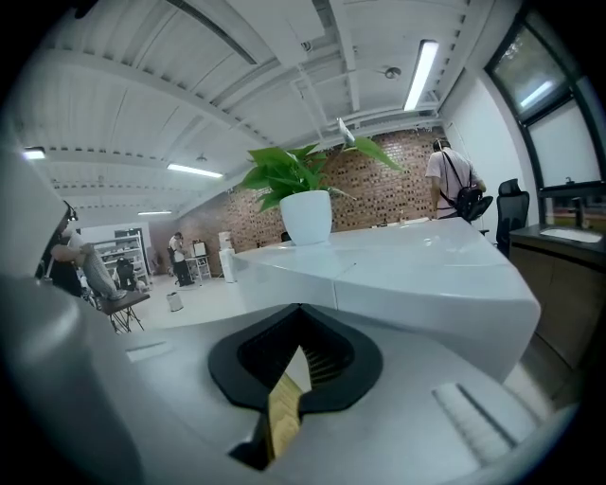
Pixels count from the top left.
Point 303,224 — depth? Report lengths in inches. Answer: Depth: 9.1 inches.
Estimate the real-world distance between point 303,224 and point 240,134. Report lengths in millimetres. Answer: Looks like 2620 millimetres.
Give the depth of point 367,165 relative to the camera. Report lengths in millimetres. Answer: Approximately 2270 millimetres.
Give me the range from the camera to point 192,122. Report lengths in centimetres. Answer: It's 151.5 centimetres away.
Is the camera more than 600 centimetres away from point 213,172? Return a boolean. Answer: False
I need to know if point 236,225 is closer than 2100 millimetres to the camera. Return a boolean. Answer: False
